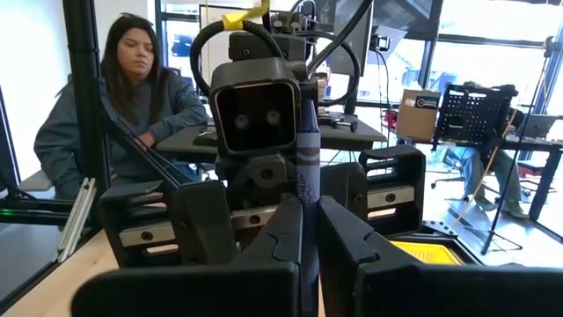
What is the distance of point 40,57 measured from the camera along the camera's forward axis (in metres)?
2.280

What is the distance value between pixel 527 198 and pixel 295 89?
348.8 centimetres

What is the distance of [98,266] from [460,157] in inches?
120.90

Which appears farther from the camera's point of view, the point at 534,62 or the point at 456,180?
the point at 456,180

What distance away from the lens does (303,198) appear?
0.324 ft

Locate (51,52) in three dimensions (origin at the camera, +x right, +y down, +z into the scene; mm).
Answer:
(-1968, -884, 2363)

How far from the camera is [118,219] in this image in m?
0.154

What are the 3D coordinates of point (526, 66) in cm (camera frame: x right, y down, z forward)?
(253.3, -96.9, 299.0)

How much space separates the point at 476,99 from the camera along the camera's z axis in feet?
6.409

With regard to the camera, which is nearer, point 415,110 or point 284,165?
point 284,165

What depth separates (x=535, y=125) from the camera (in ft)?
7.048

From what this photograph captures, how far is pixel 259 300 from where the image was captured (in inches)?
1.39

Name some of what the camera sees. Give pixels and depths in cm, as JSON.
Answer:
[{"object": "person", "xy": [132, 97], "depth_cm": 122.0}]

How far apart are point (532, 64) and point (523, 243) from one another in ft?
5.787

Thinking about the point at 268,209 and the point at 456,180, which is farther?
the point at 456,180

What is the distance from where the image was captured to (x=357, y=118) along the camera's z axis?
4.002 feet

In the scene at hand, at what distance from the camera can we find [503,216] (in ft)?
9.038

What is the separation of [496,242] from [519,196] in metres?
0.649
